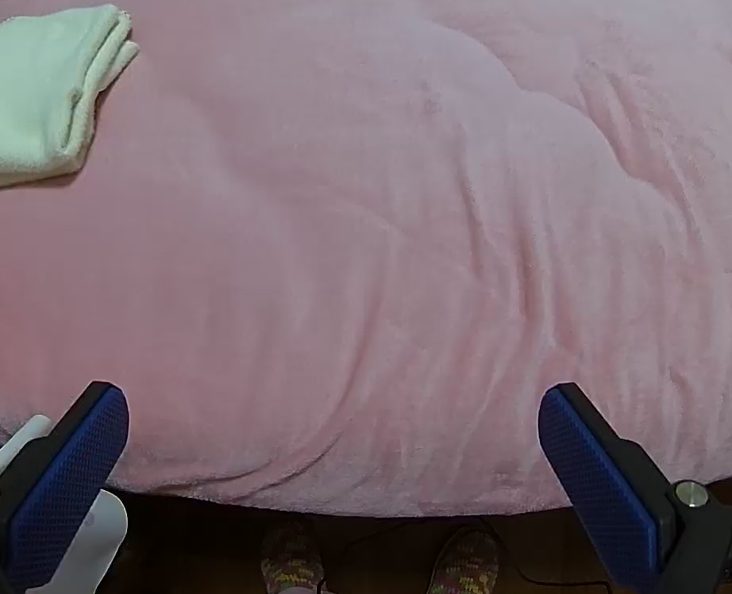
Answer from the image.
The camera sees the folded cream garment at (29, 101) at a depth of 43.9 cm.
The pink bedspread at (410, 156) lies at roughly 46.3 cm from the camera.
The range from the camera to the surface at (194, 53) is 53.7 cm.
